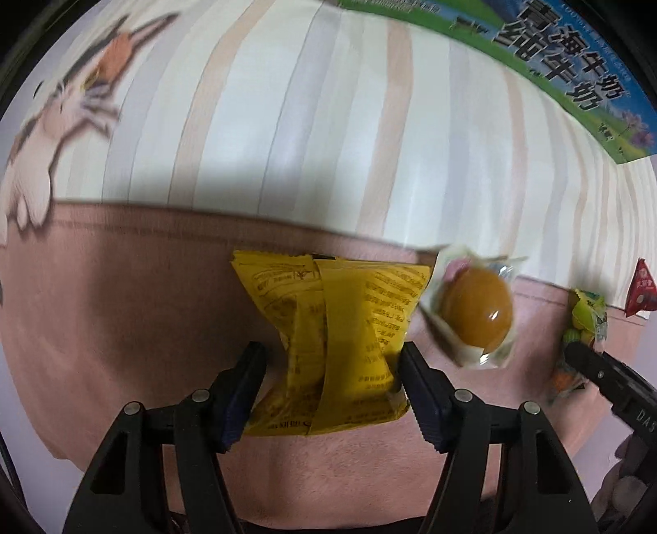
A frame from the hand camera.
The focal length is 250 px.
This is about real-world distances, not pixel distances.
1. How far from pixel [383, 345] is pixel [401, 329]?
Looks like 1.1 cm.
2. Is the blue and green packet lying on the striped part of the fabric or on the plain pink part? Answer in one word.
Striped
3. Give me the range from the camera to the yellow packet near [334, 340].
Roughly 8.9 cm.
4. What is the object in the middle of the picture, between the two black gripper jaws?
It is a crinkled yellow packet with dark printing on it.
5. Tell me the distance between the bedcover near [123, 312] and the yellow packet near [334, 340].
I get 11.4 cm.
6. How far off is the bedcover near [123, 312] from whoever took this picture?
It's about 10.2 cm away.
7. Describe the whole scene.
A black gripper reaches over a bed-like surface covered in pink and striped fabric, with a cartoon animal printed at the upper left. Several small wrapped items lie on the fabric, and a blue and green packet with Chinese writing is at the top right. Part of a second black gripper shows at the right edge.
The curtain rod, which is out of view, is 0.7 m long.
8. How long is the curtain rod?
0.7 m long
